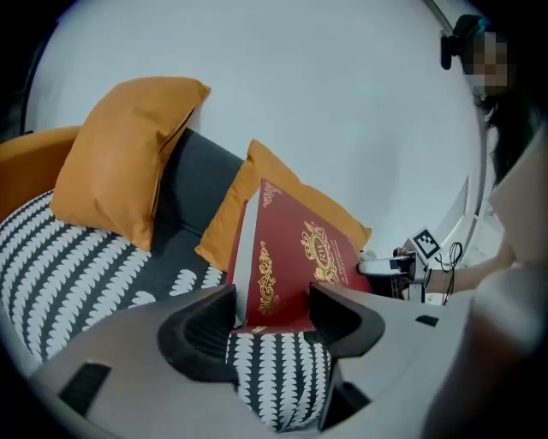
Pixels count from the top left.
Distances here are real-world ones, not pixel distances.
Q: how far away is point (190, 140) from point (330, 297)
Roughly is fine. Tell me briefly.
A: 52 cm
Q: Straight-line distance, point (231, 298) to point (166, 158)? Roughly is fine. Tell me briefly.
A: roughly 42 cm
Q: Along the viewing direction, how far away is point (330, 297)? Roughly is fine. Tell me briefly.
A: Its depth is about 7 cm.
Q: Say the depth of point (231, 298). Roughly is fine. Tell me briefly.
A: I'd say 7 cm.
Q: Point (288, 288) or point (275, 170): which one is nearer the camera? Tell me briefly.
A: Point (288, 288).
